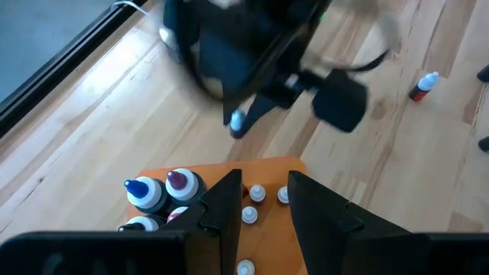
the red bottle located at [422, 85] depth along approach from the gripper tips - 24.8 cm
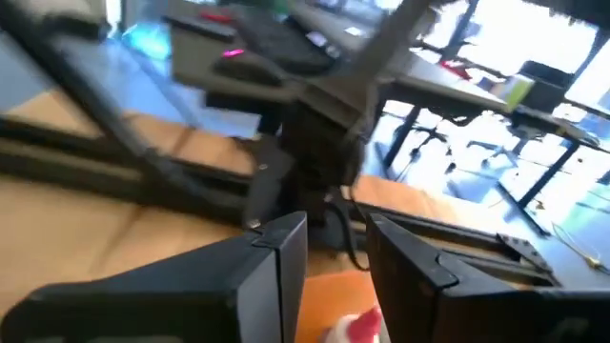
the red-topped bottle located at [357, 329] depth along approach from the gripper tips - 3.0 cm
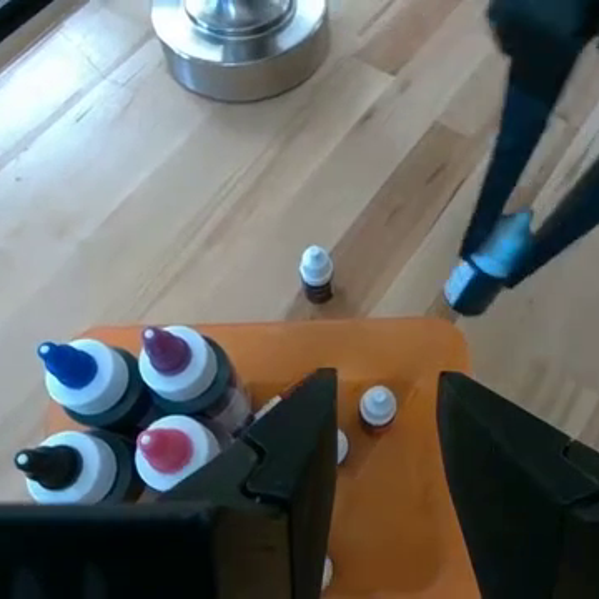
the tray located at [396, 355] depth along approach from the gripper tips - 18.7 cm
